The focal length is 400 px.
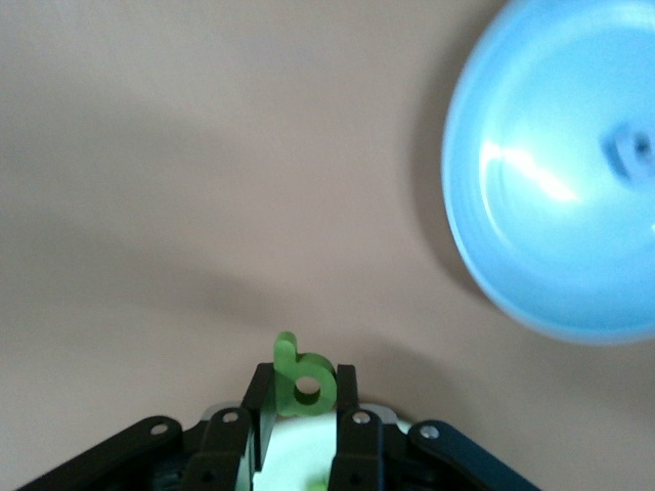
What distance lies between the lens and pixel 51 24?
19.4 centimetres

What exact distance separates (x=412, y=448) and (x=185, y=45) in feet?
0.67

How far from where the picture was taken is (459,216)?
0.20 metres

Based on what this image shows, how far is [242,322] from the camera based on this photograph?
234mm

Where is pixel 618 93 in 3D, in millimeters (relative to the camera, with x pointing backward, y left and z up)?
(-204, -149, 81)

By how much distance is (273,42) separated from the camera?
200 millimetres

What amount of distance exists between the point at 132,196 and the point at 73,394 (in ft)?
0.43

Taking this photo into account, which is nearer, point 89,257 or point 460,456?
point 460,456

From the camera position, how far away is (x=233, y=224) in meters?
0.22

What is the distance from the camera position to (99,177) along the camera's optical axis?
0.695 ft

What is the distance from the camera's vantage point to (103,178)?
0.21 metres

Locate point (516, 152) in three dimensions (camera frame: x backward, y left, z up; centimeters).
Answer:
(-20.9, -9.8, 5.1)

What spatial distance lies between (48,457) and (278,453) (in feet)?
0.48

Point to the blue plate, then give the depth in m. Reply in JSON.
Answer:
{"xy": [553, 173], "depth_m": 0.213}

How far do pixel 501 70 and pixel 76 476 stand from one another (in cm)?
22.8

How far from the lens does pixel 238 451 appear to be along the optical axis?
9.6cm

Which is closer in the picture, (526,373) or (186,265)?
(186,265)

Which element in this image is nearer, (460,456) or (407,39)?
(460,456)
